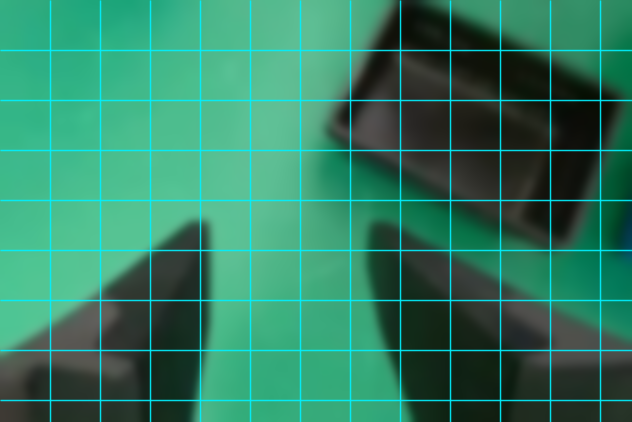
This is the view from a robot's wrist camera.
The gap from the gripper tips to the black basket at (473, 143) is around 310 mm.
